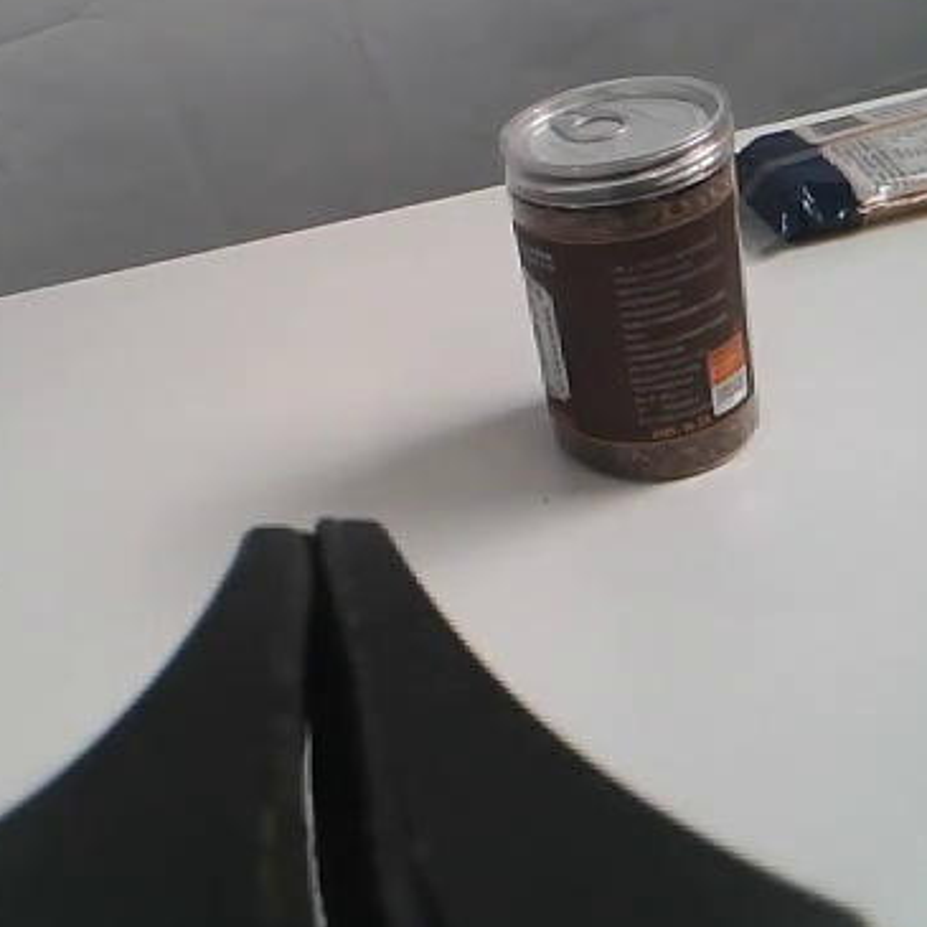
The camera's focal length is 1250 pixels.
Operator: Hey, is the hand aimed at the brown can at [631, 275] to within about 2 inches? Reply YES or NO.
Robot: NO
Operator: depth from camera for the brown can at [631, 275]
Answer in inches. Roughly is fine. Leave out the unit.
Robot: 15
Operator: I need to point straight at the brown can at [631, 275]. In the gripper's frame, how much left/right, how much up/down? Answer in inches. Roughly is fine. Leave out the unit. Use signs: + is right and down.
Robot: (4, 2)
